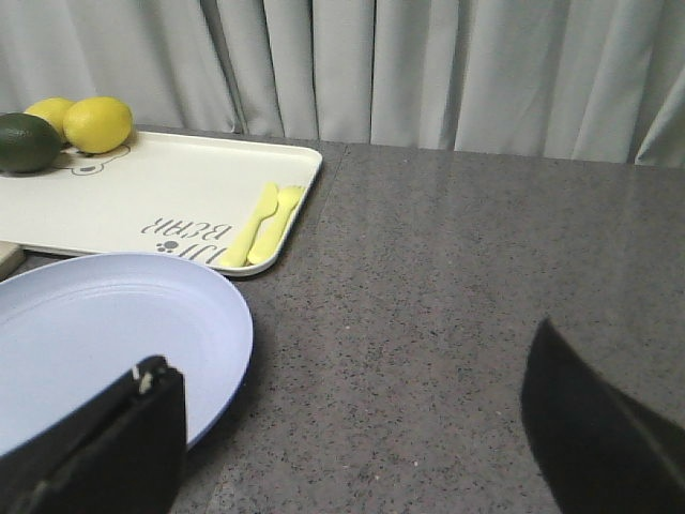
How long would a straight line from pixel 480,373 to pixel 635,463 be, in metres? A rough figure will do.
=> 0.32
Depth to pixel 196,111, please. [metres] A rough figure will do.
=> 0.74
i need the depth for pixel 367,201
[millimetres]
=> 583
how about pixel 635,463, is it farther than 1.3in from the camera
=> Yes
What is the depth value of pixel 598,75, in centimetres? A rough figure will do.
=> 62
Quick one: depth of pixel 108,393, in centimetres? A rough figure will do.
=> 9
